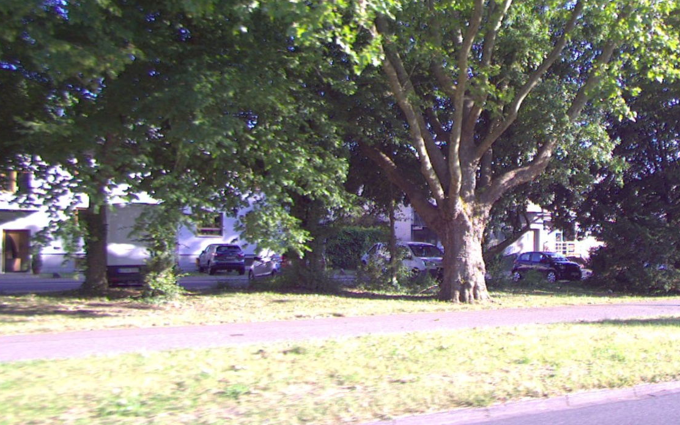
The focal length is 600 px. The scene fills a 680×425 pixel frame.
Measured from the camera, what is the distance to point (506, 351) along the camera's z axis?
23.6 ft

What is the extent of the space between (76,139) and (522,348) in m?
10.5

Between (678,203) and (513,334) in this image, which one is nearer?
(513,334)

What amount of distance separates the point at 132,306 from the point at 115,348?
6.35m

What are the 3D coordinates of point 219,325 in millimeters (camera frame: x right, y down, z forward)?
(-1945, 1794, 10336)

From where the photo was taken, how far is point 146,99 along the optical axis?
487 inches

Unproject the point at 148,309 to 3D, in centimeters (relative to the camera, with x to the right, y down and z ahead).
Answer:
(-397, 199, 1345)

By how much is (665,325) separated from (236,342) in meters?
6.80

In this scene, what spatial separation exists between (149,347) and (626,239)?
747 inches

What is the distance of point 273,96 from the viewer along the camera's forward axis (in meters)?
12.2

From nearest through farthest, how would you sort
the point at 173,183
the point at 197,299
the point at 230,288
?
the point at 173,183 < the point at 197,299 < the point at 230,288

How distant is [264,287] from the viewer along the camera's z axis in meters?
17.6

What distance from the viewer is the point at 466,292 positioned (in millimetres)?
16760

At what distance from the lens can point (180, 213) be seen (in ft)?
41.4

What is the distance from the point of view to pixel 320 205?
18.0 meters

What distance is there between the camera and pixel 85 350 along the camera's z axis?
25.7 ft

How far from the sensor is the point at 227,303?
14.5 m

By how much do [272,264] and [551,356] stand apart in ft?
46.2

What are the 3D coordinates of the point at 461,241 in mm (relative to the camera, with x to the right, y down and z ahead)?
(3506, 792, 17027)

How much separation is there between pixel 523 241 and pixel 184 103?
4040 centimetres

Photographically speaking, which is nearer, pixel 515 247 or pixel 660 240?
pixel 660 240

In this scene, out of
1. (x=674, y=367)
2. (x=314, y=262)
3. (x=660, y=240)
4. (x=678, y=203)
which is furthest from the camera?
(x=678, y=203)

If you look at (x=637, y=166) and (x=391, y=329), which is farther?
(x=637, y=166)
